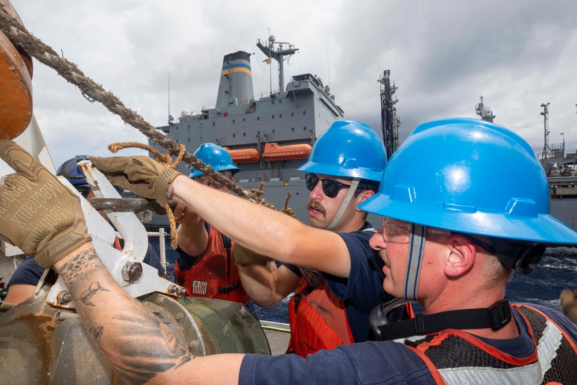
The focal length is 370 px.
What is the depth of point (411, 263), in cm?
63.9
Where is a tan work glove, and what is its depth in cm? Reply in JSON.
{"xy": [138, 175], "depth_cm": 77.0}
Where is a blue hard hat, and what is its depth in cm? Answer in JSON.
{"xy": [347, 152], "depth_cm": 112.1}
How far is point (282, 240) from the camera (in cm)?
69.2
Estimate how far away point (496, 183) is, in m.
0.61
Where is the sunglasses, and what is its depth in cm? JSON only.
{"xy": [326, 184], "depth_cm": 107.1}
